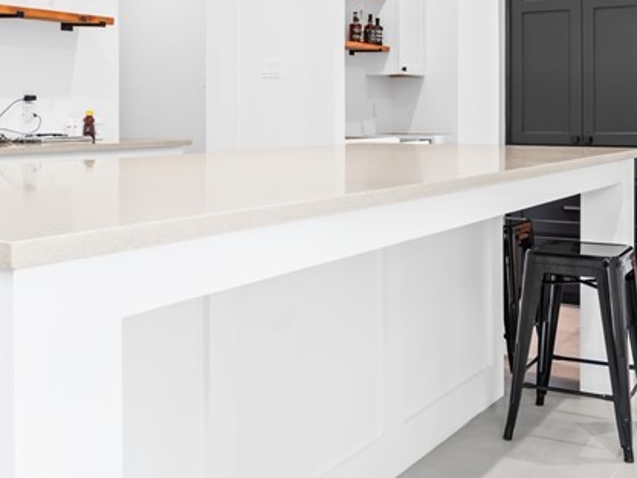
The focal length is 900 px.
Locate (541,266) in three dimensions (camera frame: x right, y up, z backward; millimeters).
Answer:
(725, -81, -2970)

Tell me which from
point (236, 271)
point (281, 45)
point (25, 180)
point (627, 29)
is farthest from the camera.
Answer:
point (281, 45)

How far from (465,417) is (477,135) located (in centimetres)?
241

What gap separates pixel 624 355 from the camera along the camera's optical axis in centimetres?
273

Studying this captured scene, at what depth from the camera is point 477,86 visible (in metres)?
5.10

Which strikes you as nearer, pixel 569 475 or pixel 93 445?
pixel 93 445

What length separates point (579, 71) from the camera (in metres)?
4.82

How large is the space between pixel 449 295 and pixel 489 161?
0.62m

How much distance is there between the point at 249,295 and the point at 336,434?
1.88ft

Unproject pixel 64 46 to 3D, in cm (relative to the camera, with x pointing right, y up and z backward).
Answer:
(-132, 101, -462)

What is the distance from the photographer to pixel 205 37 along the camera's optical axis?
20.3 feet

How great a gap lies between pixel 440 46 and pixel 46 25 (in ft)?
11.1

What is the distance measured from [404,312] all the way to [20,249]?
1803 millimetres

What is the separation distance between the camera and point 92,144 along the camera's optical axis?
412 cm

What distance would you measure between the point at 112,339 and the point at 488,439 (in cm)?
206

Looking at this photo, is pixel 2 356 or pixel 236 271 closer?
pixel 2 356

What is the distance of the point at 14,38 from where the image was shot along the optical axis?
436 centimetres

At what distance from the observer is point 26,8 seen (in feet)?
14.3

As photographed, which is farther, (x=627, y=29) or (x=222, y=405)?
(x=627, y=29)

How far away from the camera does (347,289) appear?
7.68 ft

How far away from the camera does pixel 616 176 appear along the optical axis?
324 centimetres

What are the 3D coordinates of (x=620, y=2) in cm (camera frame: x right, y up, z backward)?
(161, 126, -466)

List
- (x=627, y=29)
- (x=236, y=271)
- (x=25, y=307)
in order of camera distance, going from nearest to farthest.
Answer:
(x=25, y=307) → (x=236, y=271) → (x=627, y=29)
